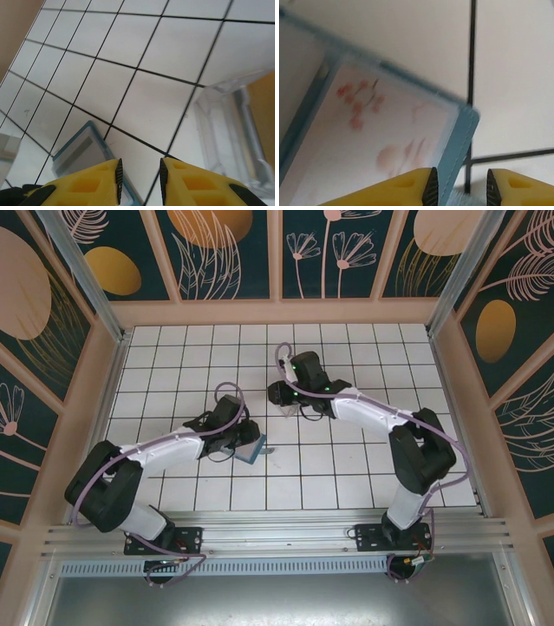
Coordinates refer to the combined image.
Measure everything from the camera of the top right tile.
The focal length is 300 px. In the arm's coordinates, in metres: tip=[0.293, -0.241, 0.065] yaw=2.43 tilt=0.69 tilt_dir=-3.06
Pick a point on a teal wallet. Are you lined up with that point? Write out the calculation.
Teal wallet: at (388, 143)
Going straight down, the gripper lands at: (411, 151)
Gap right in the image ≈ -0.011 m
Gap up in the image ≈ 0.005 m
Image right, in the arm's axes = (cos(yaw), sin(yaw)) = (cos(2.43), sin(2.43)) = (-0.757, 0.653)
Image up, in the arm's axes = (-sin(yaw), cos(yaw)) = (-0.653, -0.757)
Move = gap right * image right + gap up * image up = -0.011 * (-0.757, 0.653) + 0.005 * (-0.653, -0.757) = (0.005, -0.011) m
Goal = tip + move = (0.293, -0.241) + (0.005, -0.011) = (0.298, -0.252) m
Length of the move = sqrt(0.005^2 + (-0.011)^2) = 0.012 m
Lined up (within 0.02 m)? 0.012 < 0.02, so yes
